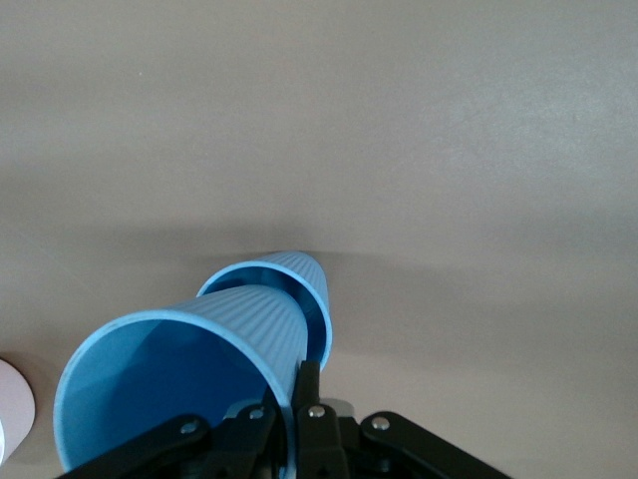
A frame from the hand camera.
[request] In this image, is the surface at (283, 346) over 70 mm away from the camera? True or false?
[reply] true
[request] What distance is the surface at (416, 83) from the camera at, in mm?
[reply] 284 mm
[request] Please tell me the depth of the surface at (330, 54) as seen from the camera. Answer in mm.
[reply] 287 mm
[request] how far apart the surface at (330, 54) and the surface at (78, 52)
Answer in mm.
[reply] 204 mm
